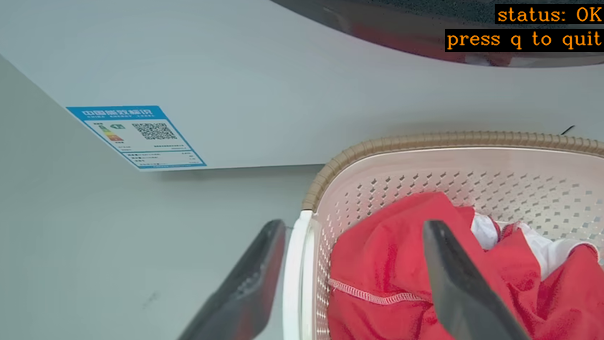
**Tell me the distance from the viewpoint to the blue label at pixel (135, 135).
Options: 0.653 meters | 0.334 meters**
0.334 meters

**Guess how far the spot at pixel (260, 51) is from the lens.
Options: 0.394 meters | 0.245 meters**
0.245 meters

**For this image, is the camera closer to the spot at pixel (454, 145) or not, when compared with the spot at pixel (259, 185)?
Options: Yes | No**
Yes

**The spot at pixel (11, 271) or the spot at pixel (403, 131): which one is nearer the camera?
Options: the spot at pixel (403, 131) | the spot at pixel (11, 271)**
the spot at pixel (403, 131)

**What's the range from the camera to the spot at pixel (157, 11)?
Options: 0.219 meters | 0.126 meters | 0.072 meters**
0.219 meters

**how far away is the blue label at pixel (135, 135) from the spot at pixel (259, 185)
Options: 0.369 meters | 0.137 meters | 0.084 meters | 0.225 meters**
0.137 meters

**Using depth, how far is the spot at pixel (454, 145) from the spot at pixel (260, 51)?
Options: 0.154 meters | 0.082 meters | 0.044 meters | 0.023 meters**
0.154 meters

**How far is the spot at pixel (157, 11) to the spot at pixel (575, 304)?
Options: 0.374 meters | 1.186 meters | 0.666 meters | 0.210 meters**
0.374 meters

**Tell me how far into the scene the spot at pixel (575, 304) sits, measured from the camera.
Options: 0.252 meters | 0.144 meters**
0.252 meters

